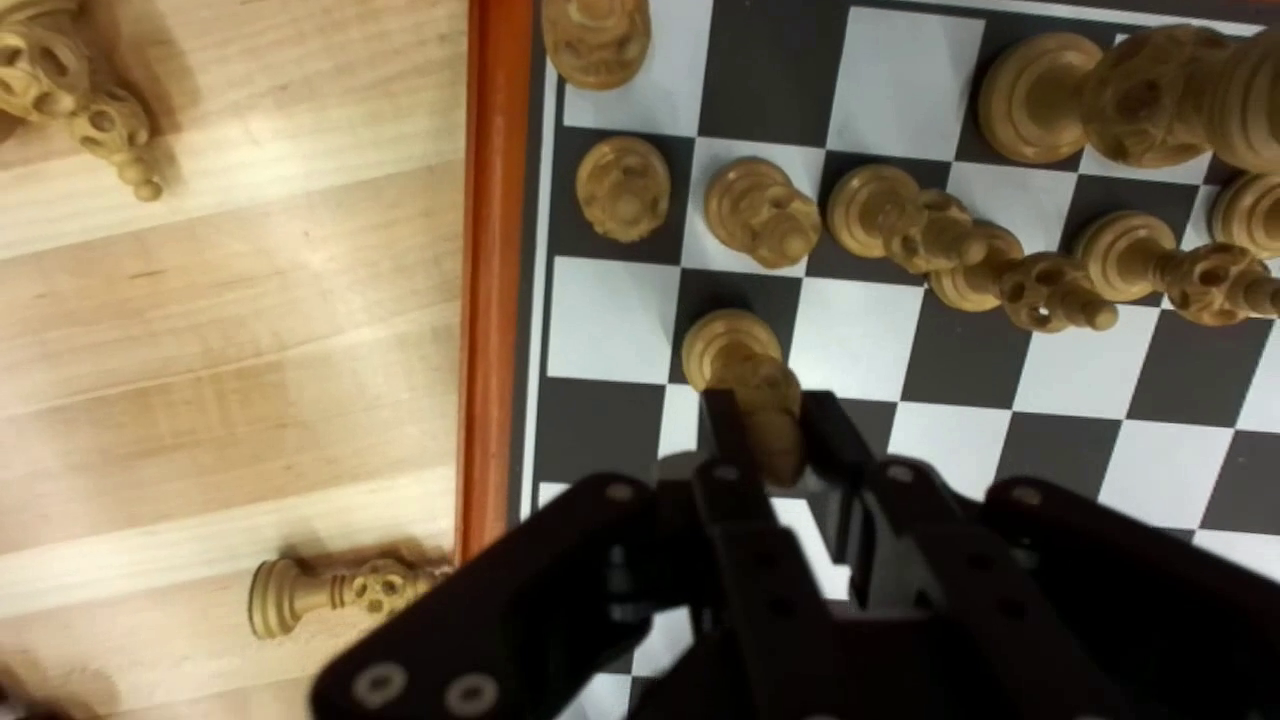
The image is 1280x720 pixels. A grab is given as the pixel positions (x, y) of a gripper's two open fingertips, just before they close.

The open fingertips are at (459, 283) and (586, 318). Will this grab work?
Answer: No

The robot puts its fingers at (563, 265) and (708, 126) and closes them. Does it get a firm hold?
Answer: Yes

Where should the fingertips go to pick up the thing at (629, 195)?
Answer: [[573, 225], [678, 153]]

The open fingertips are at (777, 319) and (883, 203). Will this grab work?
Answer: No

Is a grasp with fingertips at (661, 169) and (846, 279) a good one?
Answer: No

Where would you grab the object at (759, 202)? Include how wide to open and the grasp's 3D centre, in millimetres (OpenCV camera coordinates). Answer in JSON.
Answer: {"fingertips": [[718, 279], [812, 149]], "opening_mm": 43, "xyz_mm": [34, -40, 202]}

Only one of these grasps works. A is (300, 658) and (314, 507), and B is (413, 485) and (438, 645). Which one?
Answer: A

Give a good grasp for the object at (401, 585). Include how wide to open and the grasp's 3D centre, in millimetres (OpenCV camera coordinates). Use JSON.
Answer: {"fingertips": [[344, 533], [351, 615]], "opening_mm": 37, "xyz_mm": [-112, 82, 281]}

